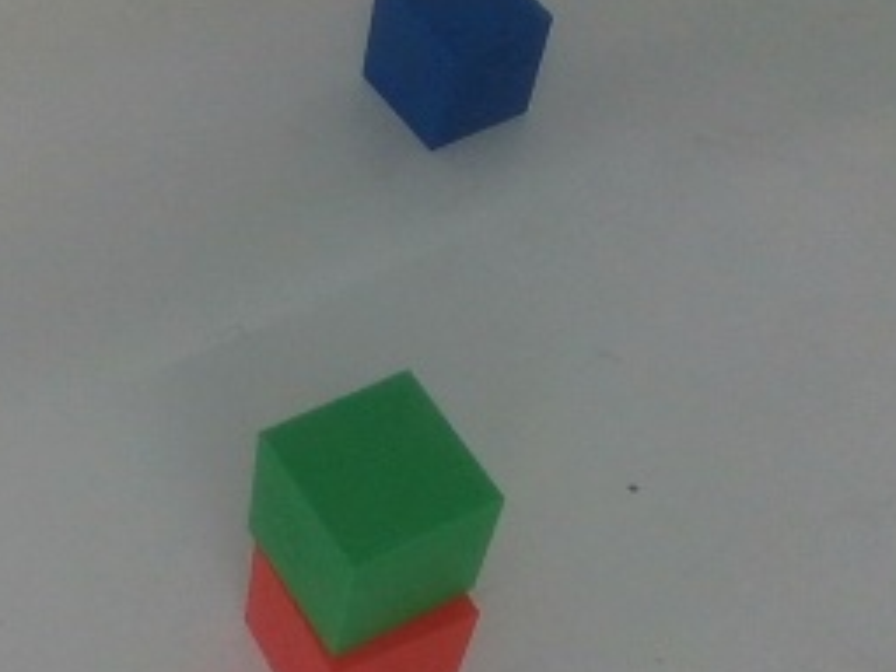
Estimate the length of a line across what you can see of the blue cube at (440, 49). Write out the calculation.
Real span ≈ 8.0 cm
Endpoints: (367, 79), (542, 8)
Span in the image = √((542 - 367)² + (79 - 8)²) = 189 px
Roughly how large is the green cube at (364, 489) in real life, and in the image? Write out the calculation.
Real span ≈ 6.7 cm
Endpoints: (323, 406), (424, 610)
Span in the image = √((424 - 323)² + (610 - 406)²) = 228 px
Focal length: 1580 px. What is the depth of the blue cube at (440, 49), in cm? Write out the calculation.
Depth = focal length · real span / span in the image = 1580 · 8.0 / 189 = 66.9 cm
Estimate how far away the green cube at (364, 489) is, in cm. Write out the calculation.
Depth = focal length · real span / span in the image = 1580 · 6.7 / 228 = 46.4 cm
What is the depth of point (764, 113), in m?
0.692
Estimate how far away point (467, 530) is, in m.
0.444
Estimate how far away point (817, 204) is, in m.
0.662
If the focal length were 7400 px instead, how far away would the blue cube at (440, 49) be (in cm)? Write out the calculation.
Depth = focal length · real span / span in the image = 7400 · 8.0 / 189 = 313.2 cm
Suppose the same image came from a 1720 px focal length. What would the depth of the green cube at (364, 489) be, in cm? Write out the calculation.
Depth = focal length · real span / span in the image = 1720 · 6.7 / 228 = 50.5 cm
